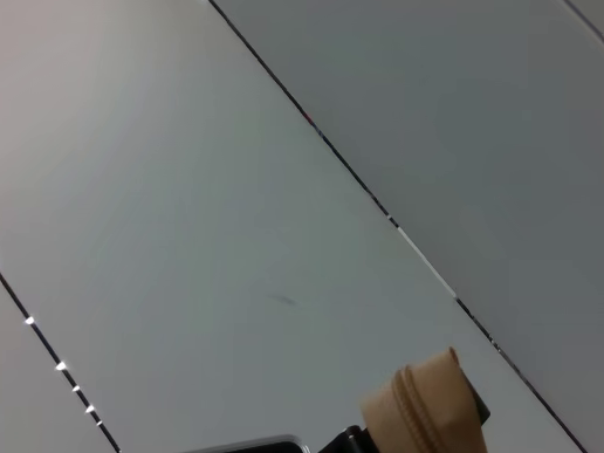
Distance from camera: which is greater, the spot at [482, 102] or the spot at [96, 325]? the spot at [96, 325]
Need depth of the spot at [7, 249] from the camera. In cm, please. 79.7 centimeters
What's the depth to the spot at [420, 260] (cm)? 86.1 centimeters
